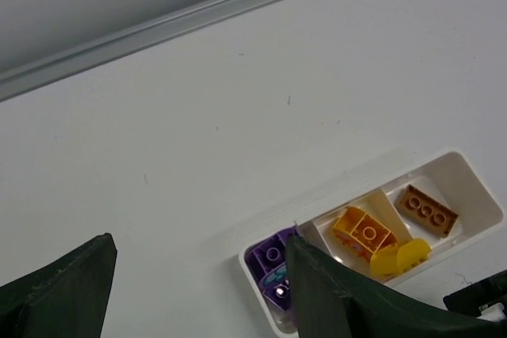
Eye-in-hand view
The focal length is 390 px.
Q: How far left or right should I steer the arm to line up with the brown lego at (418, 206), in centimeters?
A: Looks like 23.8 cm right.
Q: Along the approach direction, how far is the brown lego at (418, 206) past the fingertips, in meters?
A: 0.191 m or so.
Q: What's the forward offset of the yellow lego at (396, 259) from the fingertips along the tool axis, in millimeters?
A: Close to 104 mm.
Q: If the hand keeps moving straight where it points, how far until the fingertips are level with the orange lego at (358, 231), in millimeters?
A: Roughly 155 mm ahead of the tips.
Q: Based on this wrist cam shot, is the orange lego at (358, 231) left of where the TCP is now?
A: no
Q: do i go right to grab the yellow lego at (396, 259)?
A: yes
